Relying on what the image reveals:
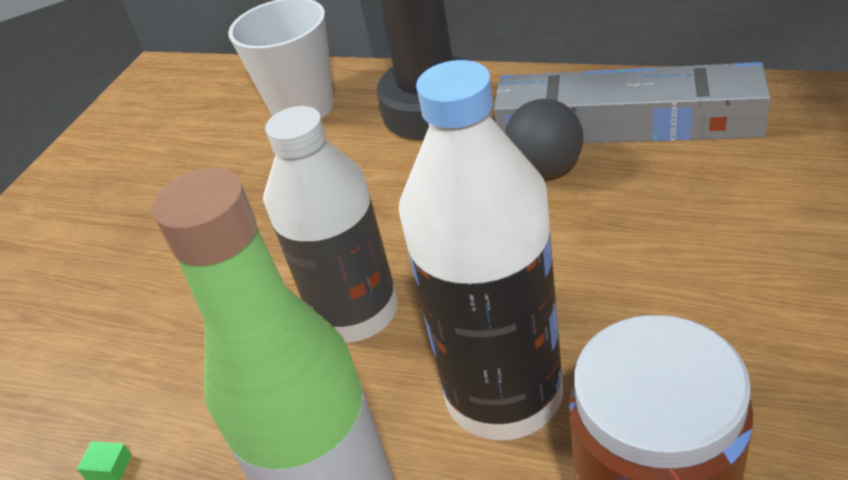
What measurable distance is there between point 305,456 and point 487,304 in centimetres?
10.8

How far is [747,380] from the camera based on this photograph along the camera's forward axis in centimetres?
32.1

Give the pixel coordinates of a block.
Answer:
(104, 461)

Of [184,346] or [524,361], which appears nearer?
[524,361]

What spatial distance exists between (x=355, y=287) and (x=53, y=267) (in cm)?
27.4

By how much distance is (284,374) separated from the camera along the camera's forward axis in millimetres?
303

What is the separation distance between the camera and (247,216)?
0.896ft

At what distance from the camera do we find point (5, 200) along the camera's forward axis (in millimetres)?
704

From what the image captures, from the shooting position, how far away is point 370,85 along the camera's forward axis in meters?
0.742

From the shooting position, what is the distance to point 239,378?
0.991 ft

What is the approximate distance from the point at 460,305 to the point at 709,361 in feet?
0.366

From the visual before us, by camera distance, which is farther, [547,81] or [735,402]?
[547,81]

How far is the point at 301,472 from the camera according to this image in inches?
12.96

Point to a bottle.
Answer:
[327,227]

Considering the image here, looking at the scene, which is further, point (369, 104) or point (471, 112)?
point (369, 104)

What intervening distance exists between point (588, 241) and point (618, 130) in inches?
4.32

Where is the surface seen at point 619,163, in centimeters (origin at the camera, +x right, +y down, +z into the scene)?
(14.3, -5.6, 60.7)

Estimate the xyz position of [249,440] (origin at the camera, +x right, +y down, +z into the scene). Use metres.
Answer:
(-0.066, 0.076, 0.315)

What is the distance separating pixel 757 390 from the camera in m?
0.450
